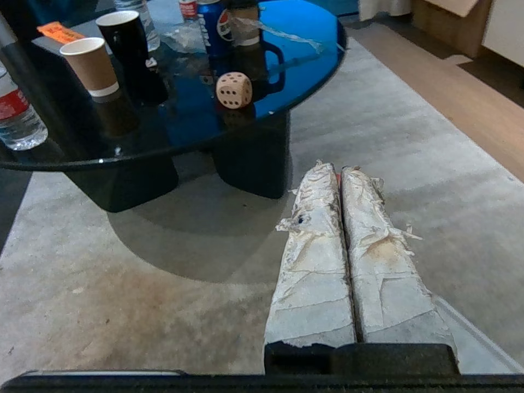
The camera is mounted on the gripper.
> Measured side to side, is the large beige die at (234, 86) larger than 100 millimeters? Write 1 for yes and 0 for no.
0
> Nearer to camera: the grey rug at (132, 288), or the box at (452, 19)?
The grey rug, it seems.
